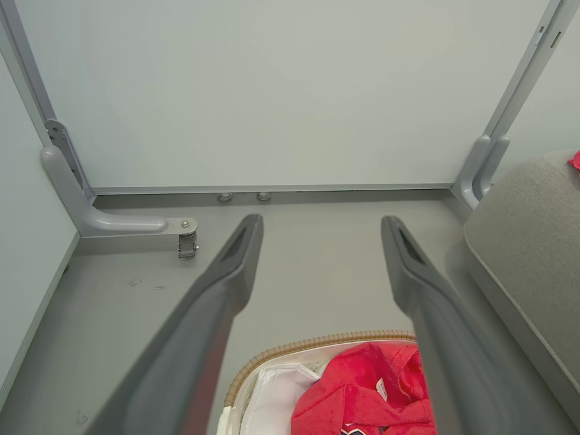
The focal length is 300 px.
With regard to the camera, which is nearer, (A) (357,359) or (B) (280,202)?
(A) (357,359)

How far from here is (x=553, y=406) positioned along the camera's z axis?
1.486ft

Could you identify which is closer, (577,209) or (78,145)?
(577,209)

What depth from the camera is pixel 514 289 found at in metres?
0.480

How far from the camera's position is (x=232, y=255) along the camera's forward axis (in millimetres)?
86

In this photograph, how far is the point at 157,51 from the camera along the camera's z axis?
1.630 feet

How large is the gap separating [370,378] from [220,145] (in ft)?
1.680

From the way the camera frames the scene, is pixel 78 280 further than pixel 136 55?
Yes

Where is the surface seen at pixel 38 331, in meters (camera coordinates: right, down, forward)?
(-0.422, 0.192, 0.510)

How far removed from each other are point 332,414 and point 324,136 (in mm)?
520

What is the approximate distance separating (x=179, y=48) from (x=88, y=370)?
1.778ft

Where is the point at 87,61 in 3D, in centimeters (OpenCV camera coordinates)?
(-33.7, -26.0, 49.1)

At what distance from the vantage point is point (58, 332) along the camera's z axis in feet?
1.679

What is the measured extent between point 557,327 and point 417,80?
51.9 cm

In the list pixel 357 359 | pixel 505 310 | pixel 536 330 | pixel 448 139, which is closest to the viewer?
pixel 357 359

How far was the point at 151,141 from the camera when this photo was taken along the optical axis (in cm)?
60.5

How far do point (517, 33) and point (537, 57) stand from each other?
0.099 metres

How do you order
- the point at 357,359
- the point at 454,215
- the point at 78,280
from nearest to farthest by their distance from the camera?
the point at 357,359 → the point at 78,280 → the point at 454,215

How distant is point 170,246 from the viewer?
662mm

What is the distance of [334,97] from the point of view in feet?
1.957

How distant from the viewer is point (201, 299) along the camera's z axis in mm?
75

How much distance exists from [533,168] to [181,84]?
25.37 inches

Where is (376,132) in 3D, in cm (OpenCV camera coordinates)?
(20.3, -20.0, 66.7)
